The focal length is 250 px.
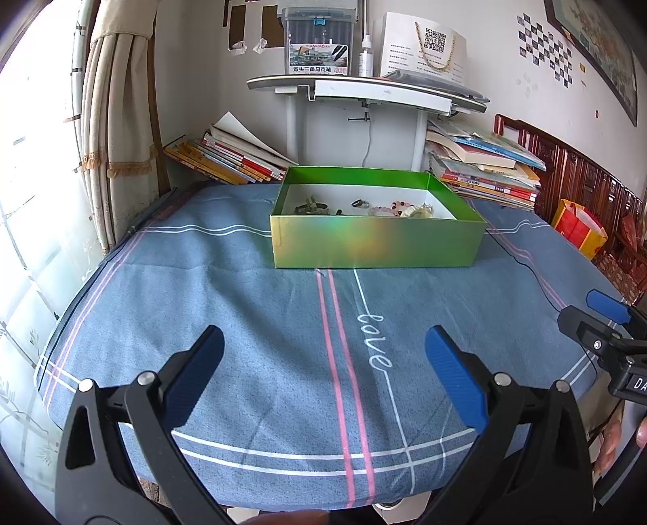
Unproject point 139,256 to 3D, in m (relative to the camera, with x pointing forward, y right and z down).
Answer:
(0.320, -0.295, 0.000)

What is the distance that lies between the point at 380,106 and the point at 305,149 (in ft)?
0.82

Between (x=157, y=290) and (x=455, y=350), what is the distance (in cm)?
31.9

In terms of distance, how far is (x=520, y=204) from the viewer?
0.50 meters

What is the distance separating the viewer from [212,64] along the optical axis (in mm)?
475

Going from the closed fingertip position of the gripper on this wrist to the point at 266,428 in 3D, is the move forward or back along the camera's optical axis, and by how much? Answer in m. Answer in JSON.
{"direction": "forward", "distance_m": 0.021}

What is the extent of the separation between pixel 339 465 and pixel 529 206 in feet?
2.38

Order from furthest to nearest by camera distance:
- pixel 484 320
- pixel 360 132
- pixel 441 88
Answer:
pixel 360 132, pixel 441 88, pixel 484 320

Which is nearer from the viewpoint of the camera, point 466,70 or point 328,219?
point 328,219

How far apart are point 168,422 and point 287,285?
0.765 feet

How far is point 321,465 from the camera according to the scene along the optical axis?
129 millimetres

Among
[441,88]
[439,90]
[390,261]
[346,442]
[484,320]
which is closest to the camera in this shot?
[346,442]

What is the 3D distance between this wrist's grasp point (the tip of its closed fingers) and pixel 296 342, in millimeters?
103

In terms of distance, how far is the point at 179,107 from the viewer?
0.49 metres

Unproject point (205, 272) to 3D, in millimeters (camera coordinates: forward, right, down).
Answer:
(291, -149, 20)

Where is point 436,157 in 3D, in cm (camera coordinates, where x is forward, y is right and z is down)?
(51.7, 27.0, -23.6)

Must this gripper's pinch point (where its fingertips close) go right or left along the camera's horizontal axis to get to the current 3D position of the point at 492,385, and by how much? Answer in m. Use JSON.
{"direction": "right", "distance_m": 0.057}

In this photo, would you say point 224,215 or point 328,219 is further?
point 224,215

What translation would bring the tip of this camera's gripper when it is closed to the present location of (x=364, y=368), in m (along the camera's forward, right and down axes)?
(0.068, 0.036, 0.063)

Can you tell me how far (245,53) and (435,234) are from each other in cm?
64.7

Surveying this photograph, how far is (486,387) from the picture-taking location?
0.197 feet

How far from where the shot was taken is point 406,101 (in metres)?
0.35

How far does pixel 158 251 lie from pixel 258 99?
0.48 meters

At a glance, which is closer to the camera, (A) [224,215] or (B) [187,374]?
(B) [187,374]

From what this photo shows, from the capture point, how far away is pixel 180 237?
36.3 centimetres

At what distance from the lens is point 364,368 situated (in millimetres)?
198

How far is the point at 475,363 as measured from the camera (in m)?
0.07
